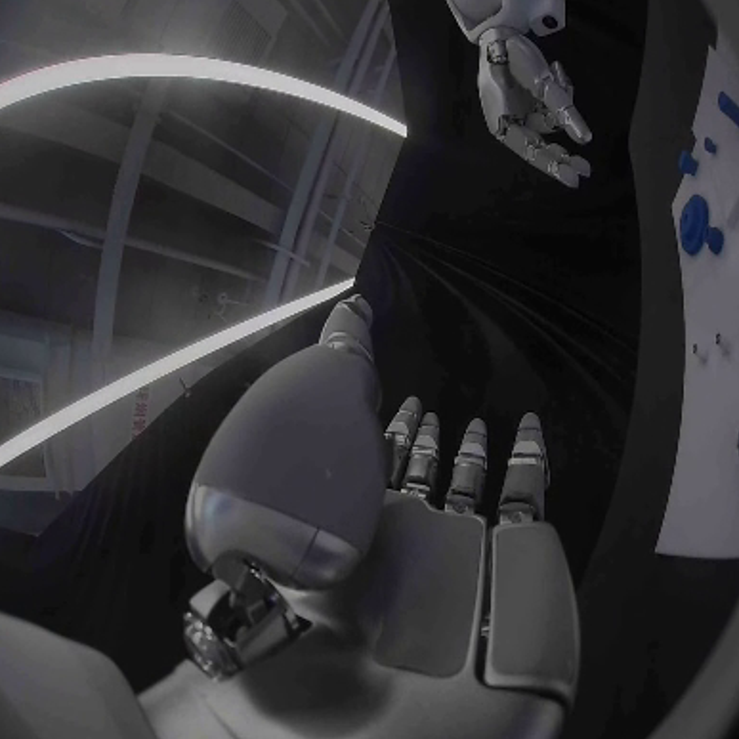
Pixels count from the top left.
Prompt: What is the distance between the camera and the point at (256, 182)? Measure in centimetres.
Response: 185.9 cm

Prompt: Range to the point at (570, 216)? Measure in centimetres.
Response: 80.0 cm

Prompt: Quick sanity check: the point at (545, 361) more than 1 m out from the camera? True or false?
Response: False

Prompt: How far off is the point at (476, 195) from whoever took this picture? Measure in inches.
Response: 41.1 in

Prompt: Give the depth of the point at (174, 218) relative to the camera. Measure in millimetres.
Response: 1491 mm

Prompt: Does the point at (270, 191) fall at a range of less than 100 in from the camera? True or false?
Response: True

